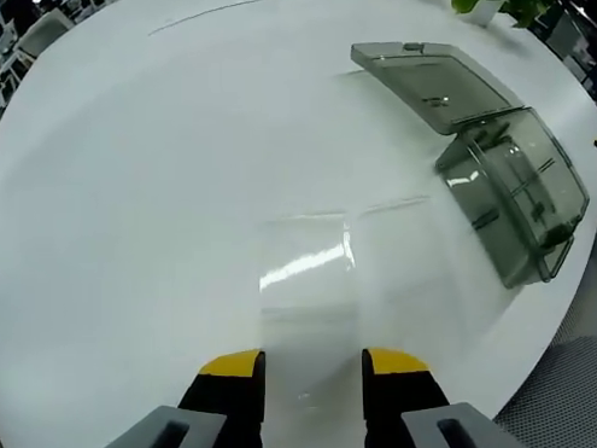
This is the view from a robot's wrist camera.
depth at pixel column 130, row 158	17 cm
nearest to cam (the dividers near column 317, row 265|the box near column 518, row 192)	the dividers
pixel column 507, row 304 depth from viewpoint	14 cm
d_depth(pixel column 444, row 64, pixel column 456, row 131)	6 cm
